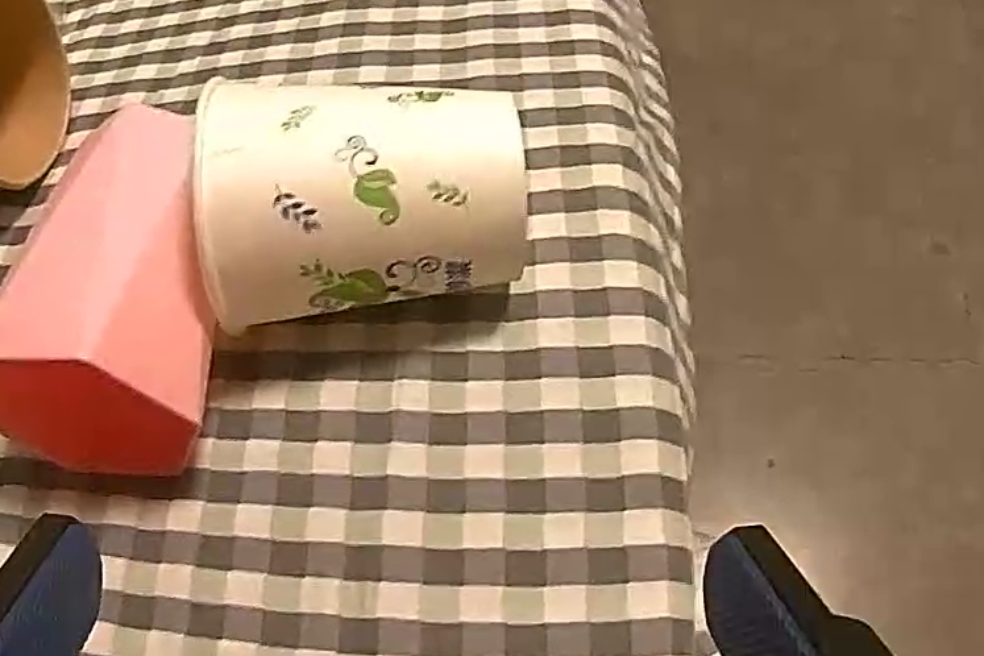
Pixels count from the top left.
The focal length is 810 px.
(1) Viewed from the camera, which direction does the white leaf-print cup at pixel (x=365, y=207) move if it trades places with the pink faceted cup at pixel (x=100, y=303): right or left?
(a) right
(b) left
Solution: b
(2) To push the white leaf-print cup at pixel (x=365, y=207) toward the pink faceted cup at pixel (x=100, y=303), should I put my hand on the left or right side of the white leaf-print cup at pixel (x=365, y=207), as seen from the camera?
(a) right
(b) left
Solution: a
